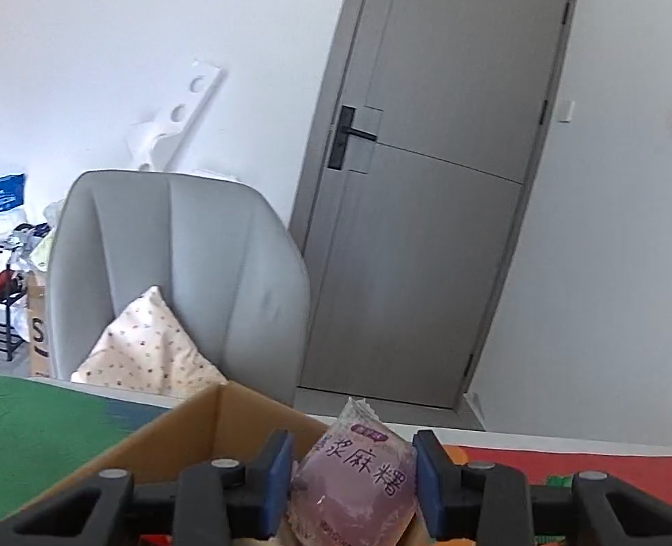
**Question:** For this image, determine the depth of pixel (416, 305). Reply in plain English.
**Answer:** It's 1.97 meters away.

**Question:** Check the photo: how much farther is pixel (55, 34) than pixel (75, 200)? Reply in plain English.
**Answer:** The gap is 0.84 meters.

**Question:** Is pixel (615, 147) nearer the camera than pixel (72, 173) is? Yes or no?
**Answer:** Yes.

